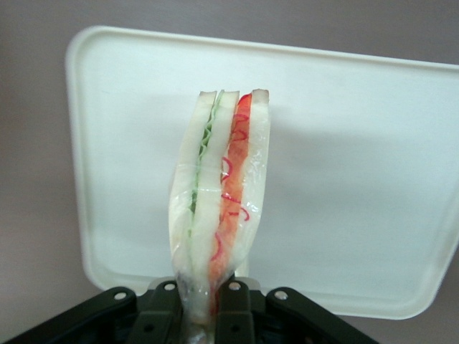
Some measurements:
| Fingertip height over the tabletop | 118mm |
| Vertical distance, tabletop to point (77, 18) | 0mm |
